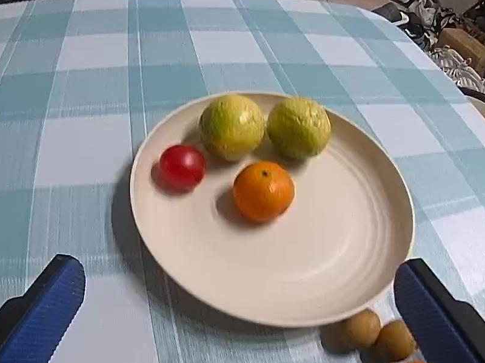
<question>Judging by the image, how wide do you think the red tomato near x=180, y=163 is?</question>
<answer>Around 3.1cm across.</answer>
